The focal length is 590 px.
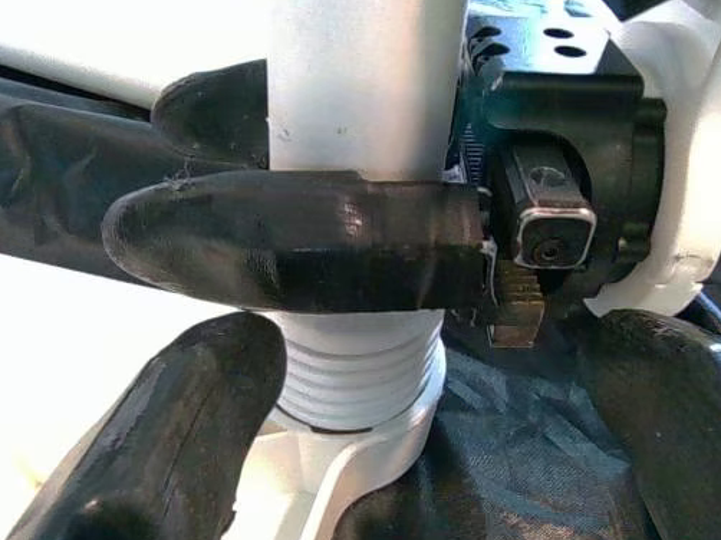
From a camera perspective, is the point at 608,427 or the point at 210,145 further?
the point at 210,145

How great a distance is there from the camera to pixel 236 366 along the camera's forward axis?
3.21 inches

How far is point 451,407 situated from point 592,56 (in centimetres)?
11.3

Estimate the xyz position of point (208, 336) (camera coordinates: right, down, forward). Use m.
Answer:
(-0.021, 0.010, 0.082)

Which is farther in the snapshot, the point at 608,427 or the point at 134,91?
the point at 134,91

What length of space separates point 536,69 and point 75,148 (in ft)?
0.756

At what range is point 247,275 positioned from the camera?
0.094 m

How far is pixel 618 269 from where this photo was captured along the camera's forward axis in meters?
0.103

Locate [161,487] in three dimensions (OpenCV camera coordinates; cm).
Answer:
(-2.1, 2.3, 6.0)

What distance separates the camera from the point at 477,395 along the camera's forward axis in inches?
6.96

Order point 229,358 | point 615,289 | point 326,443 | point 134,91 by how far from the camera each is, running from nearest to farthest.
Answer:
point 229,358
point 615,289
point 326,443
point 134,91

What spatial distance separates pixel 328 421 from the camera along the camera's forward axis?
0.460ft

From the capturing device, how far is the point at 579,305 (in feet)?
0.368

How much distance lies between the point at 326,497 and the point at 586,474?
7.4cm

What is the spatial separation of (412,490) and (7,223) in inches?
7.78

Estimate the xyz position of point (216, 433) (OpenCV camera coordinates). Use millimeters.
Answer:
(-18, 21, 72)

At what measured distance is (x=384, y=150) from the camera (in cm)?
9.7

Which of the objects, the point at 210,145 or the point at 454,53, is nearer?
the point at 454,53

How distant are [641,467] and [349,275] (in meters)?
0.051

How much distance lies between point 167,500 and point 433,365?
0.105 meters

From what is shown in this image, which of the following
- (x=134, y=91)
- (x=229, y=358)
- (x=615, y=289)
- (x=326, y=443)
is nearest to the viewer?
(x=229, y=358)

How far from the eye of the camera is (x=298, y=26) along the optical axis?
0.091m

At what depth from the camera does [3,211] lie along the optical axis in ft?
0.803
